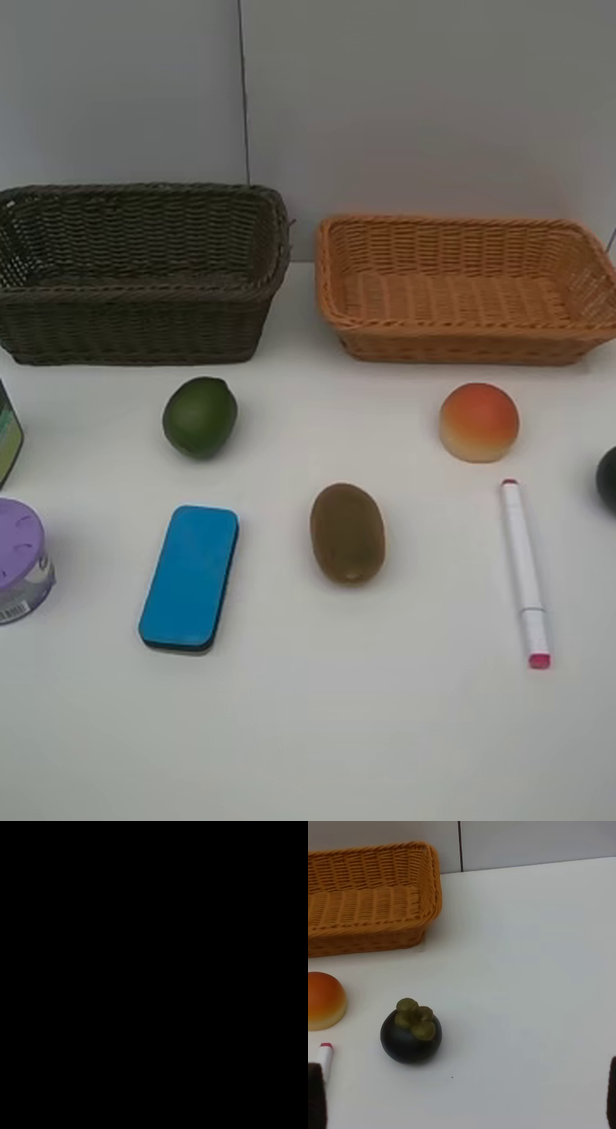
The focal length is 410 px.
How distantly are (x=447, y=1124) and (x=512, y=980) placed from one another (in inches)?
8.06

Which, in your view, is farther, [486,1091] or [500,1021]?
[500,1021]

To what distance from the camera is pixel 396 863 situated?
0.666 m

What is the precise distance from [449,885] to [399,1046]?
0.366 meters

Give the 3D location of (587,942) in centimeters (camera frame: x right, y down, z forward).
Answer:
(17.2, -4.4, 56.6)

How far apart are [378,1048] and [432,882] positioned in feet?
0.812

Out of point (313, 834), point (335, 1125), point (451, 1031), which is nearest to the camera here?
point (335, 1125)

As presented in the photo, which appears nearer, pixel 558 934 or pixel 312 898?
pixel 558 934

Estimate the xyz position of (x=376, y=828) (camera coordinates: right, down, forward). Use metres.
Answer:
(-0.134, -0.231, 0.646)

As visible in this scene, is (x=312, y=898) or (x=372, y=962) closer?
(x=372, y=962)

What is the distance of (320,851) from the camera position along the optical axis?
64.7 cm

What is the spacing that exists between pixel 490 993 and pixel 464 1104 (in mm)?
151

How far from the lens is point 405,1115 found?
40.1cm

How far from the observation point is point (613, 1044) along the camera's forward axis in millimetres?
446

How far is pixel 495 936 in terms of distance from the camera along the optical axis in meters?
0.587

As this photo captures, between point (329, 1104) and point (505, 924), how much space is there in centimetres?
34.7

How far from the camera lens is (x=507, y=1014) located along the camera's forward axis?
484 millimetres

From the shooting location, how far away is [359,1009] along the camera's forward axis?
50.4cm

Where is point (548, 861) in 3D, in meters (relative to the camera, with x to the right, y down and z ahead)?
(0.150, -0.197, 0.717)

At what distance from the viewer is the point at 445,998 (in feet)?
1.667

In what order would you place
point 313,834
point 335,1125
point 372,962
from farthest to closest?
point 313,834 > point 372,962 > point 335,1125

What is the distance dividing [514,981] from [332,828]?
1.243ft

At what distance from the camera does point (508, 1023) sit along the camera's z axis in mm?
474
